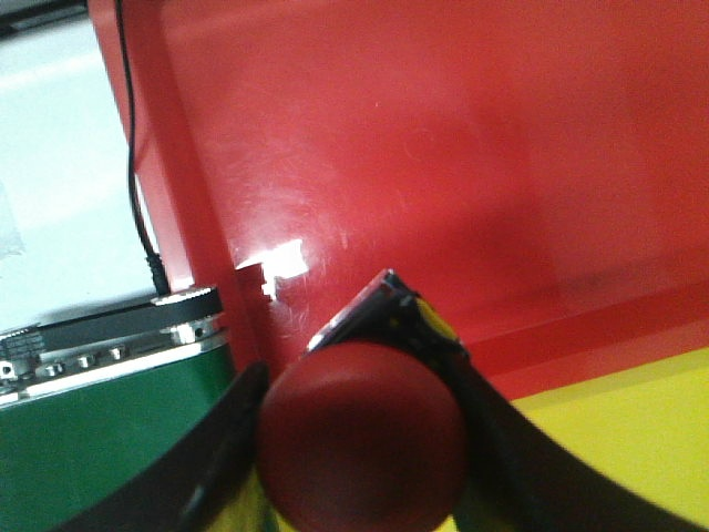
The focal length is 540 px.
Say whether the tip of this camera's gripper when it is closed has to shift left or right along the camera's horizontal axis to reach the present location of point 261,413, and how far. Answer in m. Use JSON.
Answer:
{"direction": "left", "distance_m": 0.018}

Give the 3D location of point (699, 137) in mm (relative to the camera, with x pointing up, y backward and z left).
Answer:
(59, -282, -179)

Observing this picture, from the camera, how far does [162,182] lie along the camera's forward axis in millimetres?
252

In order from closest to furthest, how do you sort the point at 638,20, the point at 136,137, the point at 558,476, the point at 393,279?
the point at 558,476, the point at 393,279, the point at 136,137, the point at 638,20

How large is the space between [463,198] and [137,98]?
165 millimetres

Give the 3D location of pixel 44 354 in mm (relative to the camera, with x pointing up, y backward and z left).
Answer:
(-43, -233, 129)

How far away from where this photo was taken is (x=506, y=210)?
0.284 m

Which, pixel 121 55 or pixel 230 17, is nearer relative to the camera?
pixel 121 55

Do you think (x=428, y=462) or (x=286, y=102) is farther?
(x=286, y=102)

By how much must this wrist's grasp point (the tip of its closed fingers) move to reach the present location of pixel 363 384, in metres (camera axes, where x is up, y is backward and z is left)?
(0.011, 0.028, 0.001)

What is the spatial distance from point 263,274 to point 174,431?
9.1cm

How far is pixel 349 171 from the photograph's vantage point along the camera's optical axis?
11.18 inches

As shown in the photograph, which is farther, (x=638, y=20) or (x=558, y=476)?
(x=638, y=20)

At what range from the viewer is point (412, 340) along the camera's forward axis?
10.8 cm

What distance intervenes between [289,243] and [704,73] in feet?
0.754

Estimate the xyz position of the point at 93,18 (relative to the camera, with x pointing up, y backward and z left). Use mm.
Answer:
(108, -253, 118)

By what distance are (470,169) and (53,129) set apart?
21.7cm

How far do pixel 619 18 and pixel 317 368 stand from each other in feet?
0.898

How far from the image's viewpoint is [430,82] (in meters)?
0.282

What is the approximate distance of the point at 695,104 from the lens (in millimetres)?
282

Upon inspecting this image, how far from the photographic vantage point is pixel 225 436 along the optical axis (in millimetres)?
83

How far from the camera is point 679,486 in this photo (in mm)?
289

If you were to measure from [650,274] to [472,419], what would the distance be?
237mm

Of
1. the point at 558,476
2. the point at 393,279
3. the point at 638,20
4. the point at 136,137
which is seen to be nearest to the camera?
the point at 558,476

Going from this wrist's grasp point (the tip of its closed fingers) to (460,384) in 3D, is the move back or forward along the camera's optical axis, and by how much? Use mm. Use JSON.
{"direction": "back", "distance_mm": 18}

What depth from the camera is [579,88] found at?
28.1 cm

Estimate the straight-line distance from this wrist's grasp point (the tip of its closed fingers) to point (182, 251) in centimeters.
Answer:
16.0
